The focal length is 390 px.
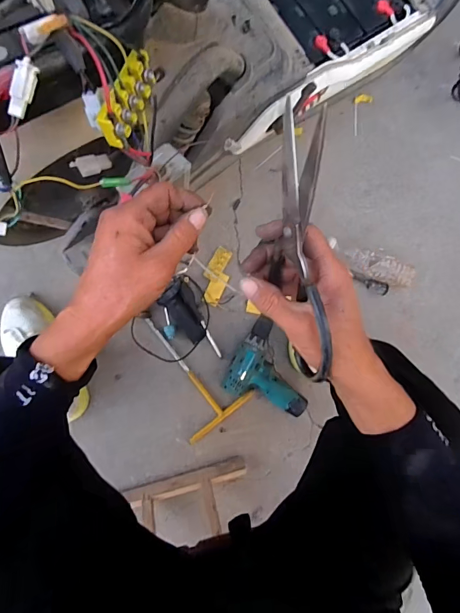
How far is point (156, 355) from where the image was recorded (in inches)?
33.49

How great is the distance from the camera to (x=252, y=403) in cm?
88.0

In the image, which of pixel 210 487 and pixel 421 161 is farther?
pixel 421 161

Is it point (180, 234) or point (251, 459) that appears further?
point (251, 459)

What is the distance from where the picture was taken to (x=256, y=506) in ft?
2.80

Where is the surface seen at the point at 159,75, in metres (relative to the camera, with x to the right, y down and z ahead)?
(-0.081, -0.265, 0.425)

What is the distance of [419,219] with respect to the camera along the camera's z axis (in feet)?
3.18

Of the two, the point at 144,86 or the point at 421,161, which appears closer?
the point at 144,86

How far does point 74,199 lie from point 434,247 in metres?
0.84

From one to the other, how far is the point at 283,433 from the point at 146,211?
2.393 ft

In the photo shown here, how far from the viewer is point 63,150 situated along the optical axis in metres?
0.44

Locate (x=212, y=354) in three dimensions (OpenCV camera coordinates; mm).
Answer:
(-38, 105, 869)

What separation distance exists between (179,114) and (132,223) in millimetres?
221

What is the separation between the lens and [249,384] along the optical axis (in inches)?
33.44

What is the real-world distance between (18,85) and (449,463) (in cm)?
45.5

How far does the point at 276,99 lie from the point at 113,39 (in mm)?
354

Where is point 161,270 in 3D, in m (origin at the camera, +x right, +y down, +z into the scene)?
(-0.052, -0.028, 0.293)

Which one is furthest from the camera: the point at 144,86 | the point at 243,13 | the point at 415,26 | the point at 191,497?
the point at 191,497

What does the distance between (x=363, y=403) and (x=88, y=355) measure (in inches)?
8.98

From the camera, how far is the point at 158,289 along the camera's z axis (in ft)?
0.98

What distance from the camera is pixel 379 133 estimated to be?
3.134ft

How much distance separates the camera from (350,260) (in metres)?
0.89

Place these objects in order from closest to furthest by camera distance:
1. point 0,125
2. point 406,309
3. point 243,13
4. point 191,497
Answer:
point 0,125, point 243,13, point 191,497, point 406,309
